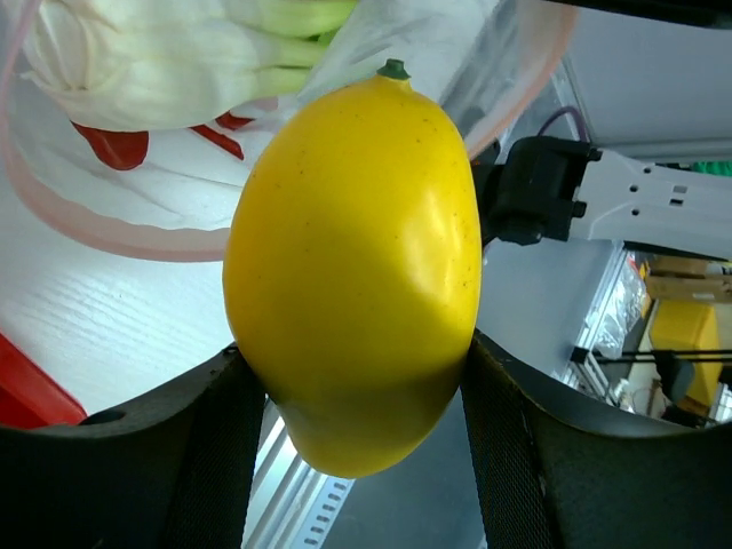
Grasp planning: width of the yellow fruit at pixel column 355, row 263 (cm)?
6.4 cm

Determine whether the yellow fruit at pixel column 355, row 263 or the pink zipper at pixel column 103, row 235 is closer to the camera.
The yellow fruit

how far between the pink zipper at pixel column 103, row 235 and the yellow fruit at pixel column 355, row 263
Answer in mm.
247 mm

